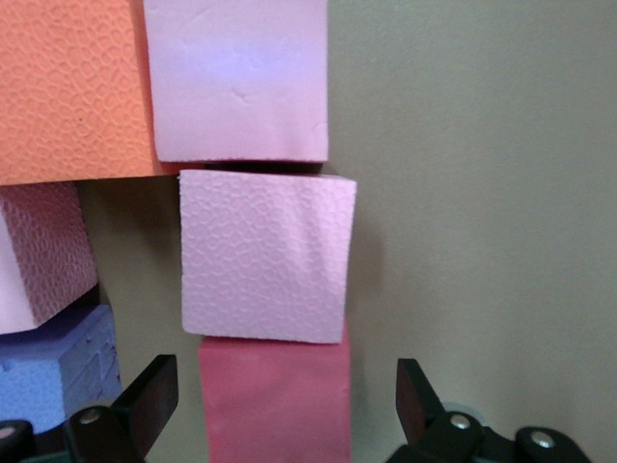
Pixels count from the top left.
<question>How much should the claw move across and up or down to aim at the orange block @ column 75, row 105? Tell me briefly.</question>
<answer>Just 6.8 cm left and 10.9 cm up.</answer>
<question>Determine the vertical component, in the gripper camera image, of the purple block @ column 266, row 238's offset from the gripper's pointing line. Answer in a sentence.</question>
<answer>Nudge it 6.4 cm up.</answer>
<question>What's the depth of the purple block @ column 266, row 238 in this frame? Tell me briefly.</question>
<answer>Roughly 13.0 cm.</answer>
